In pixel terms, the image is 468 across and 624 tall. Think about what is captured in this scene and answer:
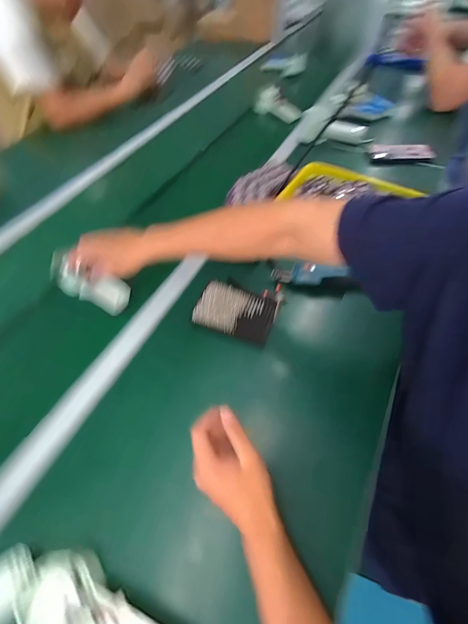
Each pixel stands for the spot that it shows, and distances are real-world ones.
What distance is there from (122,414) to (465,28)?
4.172ft

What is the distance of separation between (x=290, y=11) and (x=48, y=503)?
6.601 feet

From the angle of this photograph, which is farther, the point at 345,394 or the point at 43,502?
the point at 345,394

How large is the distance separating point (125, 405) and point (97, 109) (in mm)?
1009

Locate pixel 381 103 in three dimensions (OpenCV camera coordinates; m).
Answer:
(0.435, -0.618, 0.806)

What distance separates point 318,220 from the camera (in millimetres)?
328

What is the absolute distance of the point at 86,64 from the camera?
1.015 metres

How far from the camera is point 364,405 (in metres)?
0.495

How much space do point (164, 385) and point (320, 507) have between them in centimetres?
33.9

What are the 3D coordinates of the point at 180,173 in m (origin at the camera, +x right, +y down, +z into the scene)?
(-0.212, -0.545, 1.075)

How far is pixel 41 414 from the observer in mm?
864

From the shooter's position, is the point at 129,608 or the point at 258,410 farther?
the point at 258,410

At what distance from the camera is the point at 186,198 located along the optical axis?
3.953 ft

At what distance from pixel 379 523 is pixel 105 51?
172.8 centimetres

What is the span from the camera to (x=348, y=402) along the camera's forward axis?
0.503m

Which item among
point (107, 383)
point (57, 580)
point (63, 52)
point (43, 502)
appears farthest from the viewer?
point (63, 52)

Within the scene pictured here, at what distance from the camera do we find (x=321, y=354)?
50.7 centimetres

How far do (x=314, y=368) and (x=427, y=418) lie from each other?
20.7 centimetres

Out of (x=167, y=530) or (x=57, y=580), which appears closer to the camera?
(x=57, y=580)

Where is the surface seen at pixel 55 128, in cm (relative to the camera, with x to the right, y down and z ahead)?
(-65.2, -67.2, 99.6)

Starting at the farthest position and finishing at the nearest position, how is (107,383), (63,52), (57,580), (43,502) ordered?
(63,52), (107,383), (43,502), (57,580)

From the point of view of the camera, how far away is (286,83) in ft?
3.829

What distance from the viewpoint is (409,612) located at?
360 millimetres
